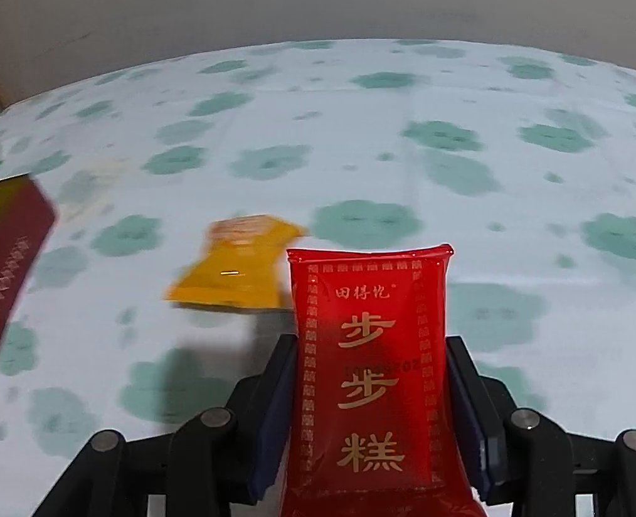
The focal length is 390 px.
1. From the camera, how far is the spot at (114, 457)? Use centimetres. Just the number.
6.4
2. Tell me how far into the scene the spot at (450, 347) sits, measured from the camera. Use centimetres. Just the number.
10.4
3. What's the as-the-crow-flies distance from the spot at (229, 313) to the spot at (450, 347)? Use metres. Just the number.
0.144
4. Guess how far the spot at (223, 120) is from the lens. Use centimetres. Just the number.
36.2
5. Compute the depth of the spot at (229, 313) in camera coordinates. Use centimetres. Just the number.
21.7
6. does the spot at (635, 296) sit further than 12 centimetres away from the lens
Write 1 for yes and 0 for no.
1
